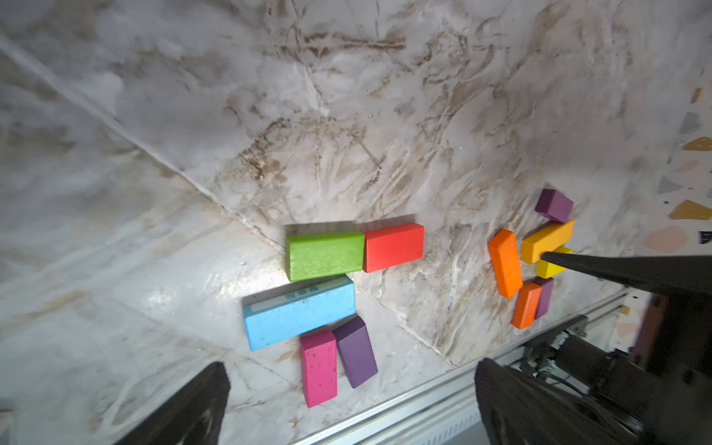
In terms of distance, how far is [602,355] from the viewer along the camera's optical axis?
411 mm

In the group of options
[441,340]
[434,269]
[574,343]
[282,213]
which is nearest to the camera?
[282,213]

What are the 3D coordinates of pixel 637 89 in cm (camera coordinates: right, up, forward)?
(41.2, 19.1, 36.0)

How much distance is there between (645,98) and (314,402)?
60.2 centimetres

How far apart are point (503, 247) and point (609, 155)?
10.31 inches

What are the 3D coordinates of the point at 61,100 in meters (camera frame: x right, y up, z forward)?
(-0.137, 0.058, 0.118)

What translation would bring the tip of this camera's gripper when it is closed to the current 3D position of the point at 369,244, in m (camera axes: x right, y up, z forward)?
(0.014, 0.039, 0.107)

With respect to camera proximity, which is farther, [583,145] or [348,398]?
[583,145]

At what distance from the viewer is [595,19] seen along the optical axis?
0.277 meters

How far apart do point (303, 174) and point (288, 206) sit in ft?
0.078

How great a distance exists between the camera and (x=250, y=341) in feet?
0.584

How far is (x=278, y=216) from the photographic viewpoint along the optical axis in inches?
7.02

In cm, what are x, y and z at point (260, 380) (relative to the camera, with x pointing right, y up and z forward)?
(-7.5, -11.6, 20.7)

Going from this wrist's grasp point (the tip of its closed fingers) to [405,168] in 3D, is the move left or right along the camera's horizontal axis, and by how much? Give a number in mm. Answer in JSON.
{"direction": "right", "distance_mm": 47}

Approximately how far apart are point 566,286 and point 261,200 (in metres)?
0.518

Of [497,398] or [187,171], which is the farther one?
[187,171]

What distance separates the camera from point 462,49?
0.689 feet

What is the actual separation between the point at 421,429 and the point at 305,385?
0.721 ft

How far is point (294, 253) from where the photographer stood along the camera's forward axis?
0.574 feet

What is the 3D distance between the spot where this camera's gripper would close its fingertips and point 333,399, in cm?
19.0

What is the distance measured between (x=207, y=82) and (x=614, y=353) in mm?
635

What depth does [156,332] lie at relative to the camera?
0.162 m

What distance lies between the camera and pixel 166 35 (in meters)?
0.128

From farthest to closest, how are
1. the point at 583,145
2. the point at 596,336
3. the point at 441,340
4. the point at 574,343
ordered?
the point at 596,336 > the point at 574,343 > the point at 583,145 > the point at 441,340

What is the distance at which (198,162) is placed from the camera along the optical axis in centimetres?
14.9

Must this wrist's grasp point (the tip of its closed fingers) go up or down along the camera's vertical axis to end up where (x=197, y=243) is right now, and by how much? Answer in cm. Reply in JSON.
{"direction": "up", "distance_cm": 4.3}
